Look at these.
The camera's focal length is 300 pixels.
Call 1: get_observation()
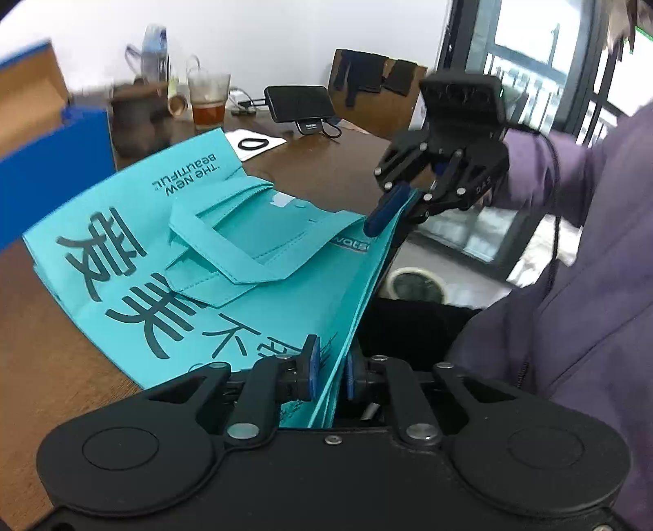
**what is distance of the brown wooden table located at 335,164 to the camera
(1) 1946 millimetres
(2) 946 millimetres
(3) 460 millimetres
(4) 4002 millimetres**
3

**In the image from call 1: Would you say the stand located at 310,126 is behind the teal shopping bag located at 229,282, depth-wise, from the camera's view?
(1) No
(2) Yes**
2

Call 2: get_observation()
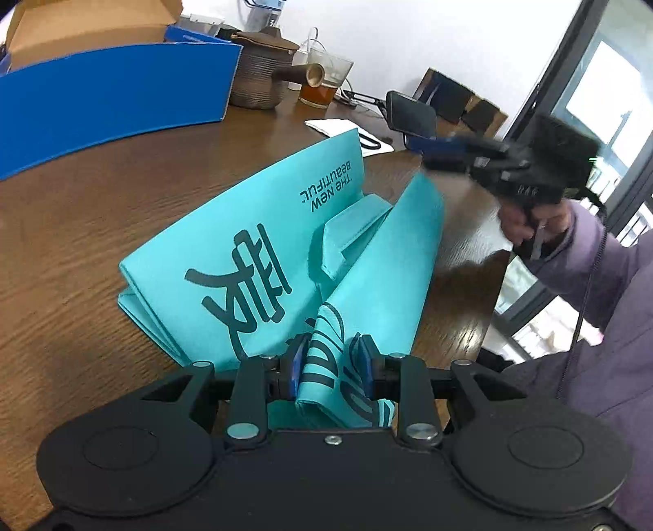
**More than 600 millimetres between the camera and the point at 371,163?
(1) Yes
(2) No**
2

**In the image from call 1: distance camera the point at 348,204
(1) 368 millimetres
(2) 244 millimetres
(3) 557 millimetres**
1

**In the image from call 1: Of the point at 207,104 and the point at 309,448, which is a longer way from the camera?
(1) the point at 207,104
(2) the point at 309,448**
1

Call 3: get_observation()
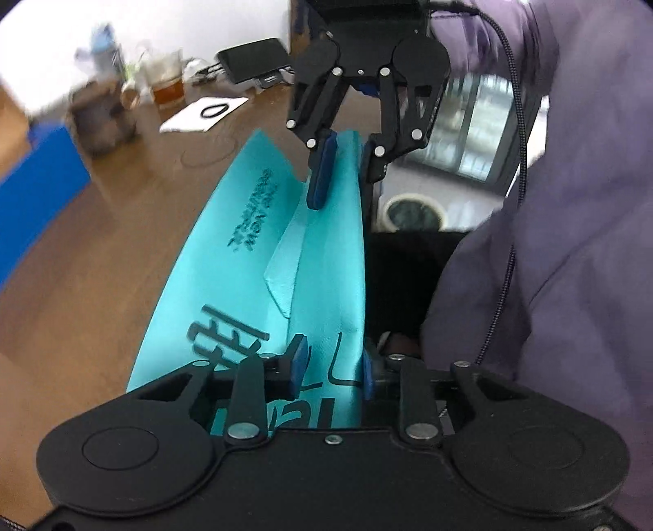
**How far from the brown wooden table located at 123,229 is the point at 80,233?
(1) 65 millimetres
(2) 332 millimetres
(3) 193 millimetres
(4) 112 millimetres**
1

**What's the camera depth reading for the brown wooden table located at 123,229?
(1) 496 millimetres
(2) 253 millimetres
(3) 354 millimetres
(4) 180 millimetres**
2

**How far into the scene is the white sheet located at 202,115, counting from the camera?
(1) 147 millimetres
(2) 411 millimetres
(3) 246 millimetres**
2

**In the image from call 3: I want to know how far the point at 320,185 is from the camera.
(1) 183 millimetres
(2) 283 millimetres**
1

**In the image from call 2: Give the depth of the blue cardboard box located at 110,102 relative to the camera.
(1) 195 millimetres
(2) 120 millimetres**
1

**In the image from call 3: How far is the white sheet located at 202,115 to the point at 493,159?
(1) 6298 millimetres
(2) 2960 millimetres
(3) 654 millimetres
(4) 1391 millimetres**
4

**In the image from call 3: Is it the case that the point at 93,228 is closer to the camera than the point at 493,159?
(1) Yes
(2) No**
1

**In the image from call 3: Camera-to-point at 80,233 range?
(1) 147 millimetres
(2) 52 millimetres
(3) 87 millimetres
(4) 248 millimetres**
4

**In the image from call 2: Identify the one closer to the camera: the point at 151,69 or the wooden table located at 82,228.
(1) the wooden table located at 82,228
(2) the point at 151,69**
1

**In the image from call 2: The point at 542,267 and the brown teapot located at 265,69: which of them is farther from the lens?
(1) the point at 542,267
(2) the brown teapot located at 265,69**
2

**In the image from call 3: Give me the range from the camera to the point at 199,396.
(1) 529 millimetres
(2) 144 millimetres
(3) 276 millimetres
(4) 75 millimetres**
4

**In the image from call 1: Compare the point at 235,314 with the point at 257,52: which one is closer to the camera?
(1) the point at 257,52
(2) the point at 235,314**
2

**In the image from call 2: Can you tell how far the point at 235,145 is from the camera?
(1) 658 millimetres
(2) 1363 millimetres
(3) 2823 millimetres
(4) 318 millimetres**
4

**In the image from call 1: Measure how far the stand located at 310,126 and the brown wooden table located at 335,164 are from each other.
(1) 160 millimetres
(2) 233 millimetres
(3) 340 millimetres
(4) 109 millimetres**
1

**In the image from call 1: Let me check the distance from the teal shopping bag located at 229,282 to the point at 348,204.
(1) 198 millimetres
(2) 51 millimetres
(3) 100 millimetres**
1

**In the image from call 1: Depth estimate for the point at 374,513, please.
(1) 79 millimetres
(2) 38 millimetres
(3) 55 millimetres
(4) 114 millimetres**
2

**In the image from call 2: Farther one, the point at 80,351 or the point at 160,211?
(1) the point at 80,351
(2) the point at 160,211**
2

